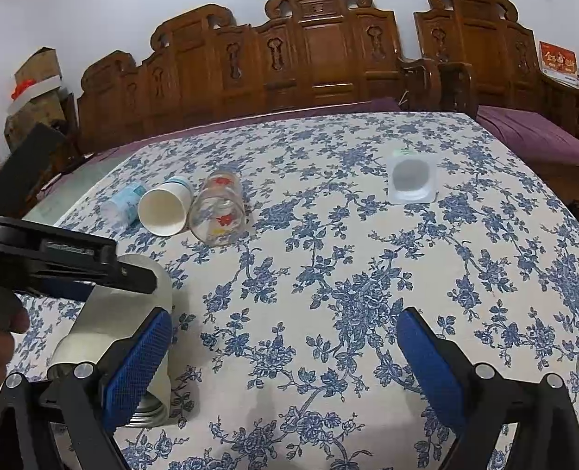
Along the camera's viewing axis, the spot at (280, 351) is 8 in out.
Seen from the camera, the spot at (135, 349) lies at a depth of 3 in.
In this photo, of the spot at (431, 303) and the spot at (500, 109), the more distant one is the spot at (500, 109).
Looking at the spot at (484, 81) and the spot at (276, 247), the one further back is the spot at (484, 81).
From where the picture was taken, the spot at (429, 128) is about 21 in away.
